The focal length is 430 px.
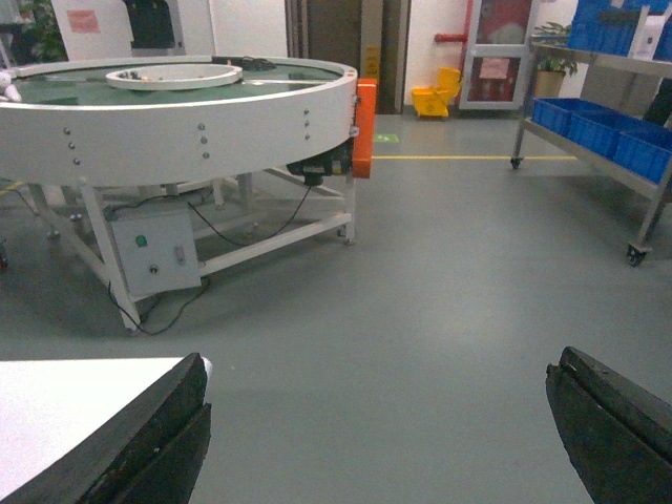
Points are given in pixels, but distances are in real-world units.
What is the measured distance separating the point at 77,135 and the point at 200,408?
142.2 centimetres

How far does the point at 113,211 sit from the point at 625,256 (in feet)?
7.786

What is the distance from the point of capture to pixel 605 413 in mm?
83

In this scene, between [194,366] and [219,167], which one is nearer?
[194,366]

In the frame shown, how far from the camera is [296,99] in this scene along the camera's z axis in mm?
1454

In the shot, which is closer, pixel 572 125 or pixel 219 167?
pixel 219 167

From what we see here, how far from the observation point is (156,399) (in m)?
0.080

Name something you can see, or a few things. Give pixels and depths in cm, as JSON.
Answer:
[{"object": "shelf", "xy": [615, 171], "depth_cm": 221.9}]

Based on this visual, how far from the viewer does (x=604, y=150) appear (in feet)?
7.737

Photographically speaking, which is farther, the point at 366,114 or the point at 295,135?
the point at 366,114

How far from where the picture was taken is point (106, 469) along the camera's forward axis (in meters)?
0.064

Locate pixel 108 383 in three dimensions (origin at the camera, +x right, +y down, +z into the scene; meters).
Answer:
(-0.236, 0.121, 0.424)

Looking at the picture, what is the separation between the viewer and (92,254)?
1832 mm

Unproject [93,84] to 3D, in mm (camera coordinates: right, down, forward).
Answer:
(-1096, -785, 1848)

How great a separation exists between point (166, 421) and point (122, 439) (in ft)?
0.033

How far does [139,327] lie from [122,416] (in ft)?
5.731

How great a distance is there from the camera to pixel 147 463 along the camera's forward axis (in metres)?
0.074

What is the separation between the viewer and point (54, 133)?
1.239 meters
